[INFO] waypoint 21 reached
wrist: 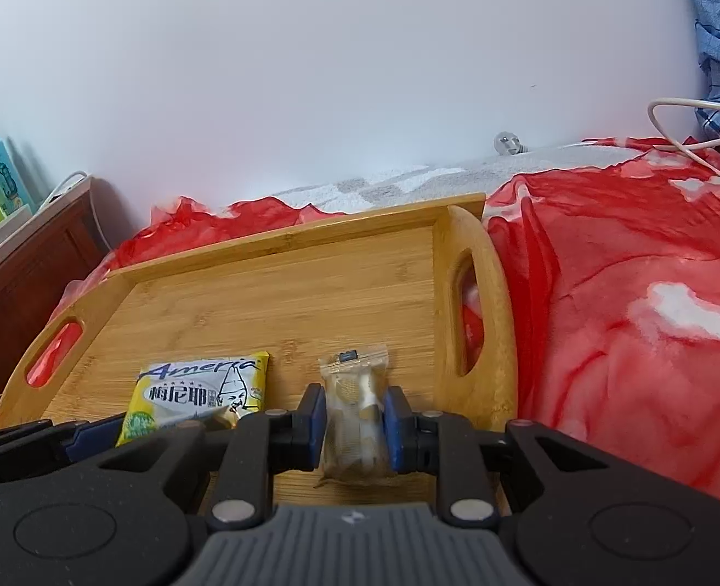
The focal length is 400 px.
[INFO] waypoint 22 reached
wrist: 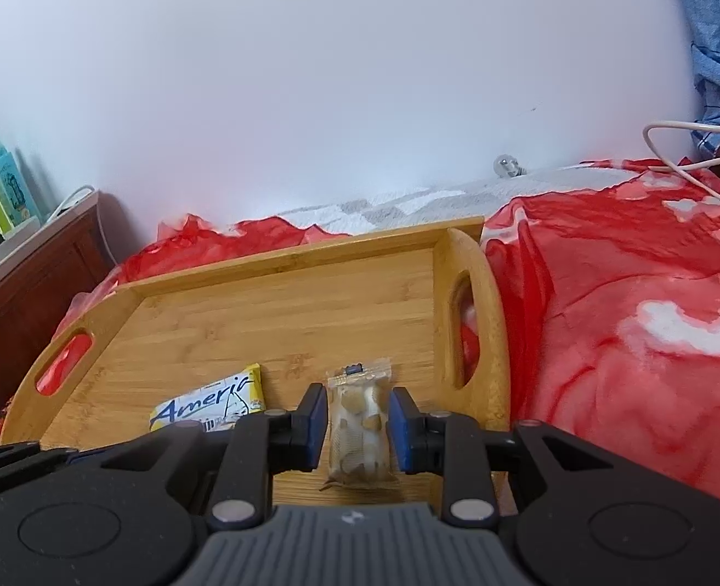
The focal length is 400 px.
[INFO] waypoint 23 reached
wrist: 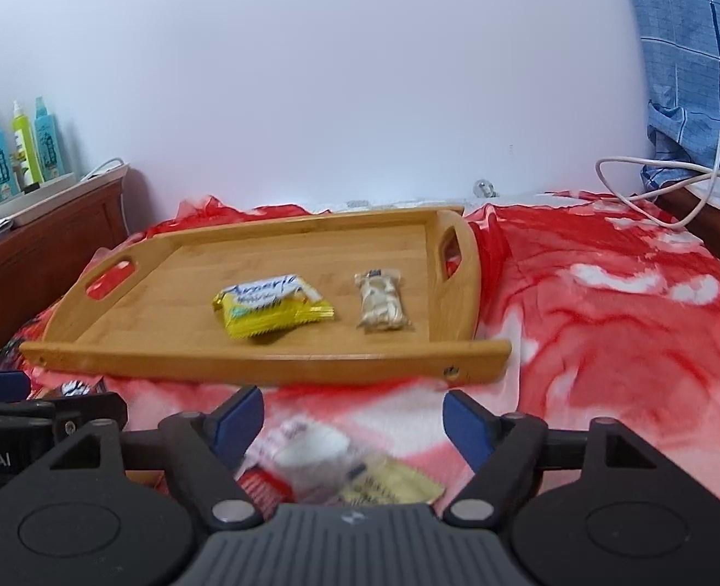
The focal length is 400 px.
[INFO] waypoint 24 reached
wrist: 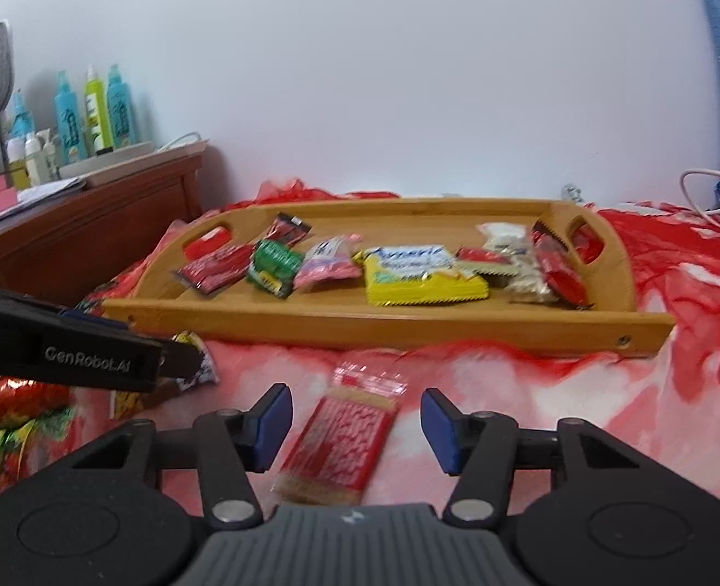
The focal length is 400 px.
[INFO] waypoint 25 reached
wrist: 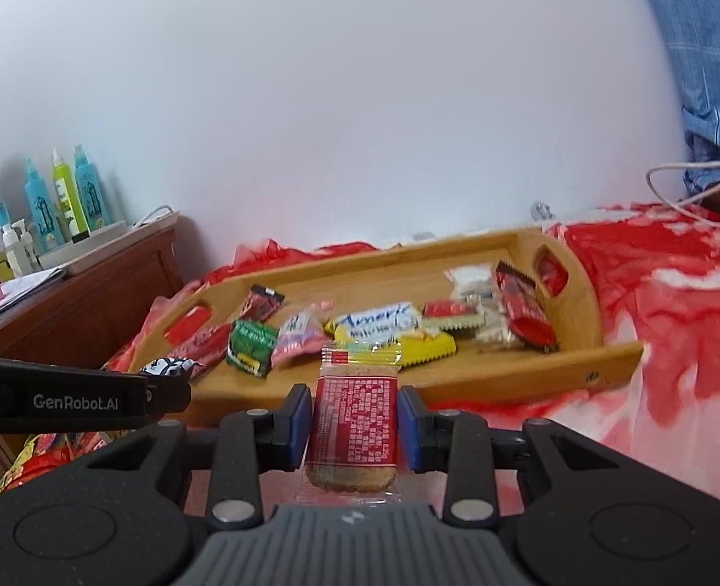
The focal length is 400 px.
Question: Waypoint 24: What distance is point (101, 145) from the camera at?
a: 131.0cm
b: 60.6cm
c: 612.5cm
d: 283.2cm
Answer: b

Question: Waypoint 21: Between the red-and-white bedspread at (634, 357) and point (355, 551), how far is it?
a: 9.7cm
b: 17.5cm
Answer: b

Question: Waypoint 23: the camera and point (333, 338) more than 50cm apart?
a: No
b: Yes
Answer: a

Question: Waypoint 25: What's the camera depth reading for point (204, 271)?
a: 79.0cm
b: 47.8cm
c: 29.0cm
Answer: a

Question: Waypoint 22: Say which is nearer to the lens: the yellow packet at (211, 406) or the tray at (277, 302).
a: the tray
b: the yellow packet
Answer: b

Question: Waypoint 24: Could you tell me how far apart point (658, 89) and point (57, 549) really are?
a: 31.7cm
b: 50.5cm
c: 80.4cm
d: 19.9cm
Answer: c

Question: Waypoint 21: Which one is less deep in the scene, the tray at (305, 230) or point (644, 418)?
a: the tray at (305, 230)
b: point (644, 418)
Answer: b

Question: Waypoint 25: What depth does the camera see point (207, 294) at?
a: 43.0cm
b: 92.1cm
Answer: a

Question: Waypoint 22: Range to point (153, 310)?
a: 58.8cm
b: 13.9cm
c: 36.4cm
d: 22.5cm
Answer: c

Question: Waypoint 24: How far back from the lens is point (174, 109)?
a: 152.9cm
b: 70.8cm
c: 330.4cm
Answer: b

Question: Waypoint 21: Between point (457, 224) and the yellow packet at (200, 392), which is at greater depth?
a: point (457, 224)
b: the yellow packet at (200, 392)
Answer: a

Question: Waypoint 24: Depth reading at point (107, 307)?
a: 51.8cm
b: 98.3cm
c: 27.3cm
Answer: c

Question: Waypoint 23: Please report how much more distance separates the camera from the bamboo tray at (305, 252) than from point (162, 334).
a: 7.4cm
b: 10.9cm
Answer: b

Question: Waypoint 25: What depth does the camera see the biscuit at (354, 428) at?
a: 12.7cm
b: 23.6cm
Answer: a

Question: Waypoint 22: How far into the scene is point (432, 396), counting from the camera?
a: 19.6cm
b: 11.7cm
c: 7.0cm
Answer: a

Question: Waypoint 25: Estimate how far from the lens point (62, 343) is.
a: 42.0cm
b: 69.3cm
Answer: a

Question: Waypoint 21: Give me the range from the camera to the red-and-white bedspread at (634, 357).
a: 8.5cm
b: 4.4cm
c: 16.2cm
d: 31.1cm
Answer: c

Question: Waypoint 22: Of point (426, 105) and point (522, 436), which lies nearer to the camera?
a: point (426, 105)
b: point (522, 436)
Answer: b

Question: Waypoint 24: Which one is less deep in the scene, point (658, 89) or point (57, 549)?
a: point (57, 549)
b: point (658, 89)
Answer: a

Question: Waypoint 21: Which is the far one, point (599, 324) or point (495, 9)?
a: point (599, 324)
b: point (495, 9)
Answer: b

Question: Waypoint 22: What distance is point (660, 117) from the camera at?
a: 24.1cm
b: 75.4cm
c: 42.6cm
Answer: c

